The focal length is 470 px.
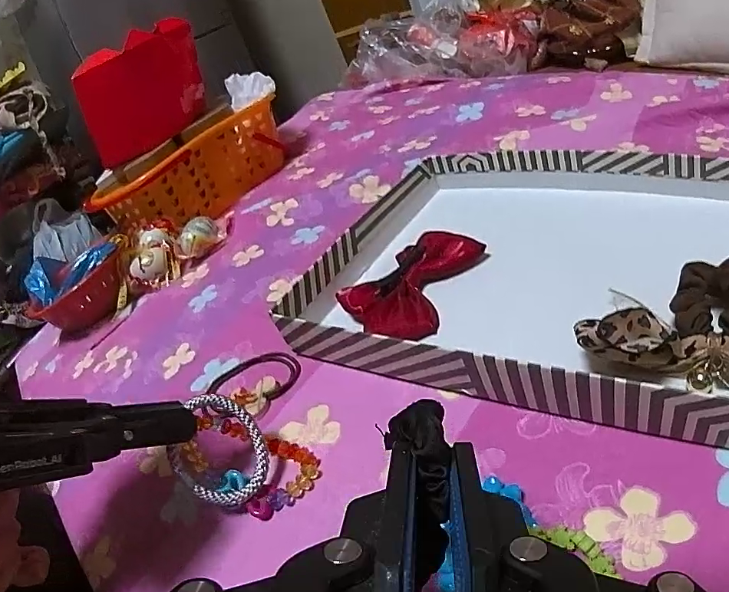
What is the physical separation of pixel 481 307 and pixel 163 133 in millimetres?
540

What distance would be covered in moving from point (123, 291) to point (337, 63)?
1323mm

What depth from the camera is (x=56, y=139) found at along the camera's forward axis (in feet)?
3.449

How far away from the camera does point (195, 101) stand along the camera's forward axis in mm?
652

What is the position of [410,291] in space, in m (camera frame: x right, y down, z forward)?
(0.030, -0.003, 0.313)

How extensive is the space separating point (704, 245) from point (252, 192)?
60.6 centimetres

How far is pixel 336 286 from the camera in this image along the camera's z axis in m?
0.355

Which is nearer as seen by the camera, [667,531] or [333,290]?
[667,531]

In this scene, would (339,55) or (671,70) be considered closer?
(671,70)

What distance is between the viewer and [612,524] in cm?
15.6

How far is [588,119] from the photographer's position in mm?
446

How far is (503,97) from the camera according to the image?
65.1 cm

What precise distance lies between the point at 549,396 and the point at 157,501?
24.6cm

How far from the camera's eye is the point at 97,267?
507 millimetres

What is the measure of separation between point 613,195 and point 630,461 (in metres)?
0.236

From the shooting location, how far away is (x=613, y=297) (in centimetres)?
25.0

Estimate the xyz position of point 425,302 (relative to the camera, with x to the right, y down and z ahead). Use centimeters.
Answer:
(3.9, 0.4, 30.4)

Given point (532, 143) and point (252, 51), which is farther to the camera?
point (252, 51)

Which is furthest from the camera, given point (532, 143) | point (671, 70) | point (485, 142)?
point (671, 70)

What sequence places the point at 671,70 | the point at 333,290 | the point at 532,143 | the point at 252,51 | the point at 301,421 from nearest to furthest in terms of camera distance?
the point at 301,421
the point at 333,290
the point at 532,143
the point at 671,70
the point at 252,51

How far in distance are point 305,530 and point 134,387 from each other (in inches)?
9.92

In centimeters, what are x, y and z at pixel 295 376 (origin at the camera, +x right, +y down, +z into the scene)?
(-4.6, 5.3, 31.1)

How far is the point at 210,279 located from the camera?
0.499 m
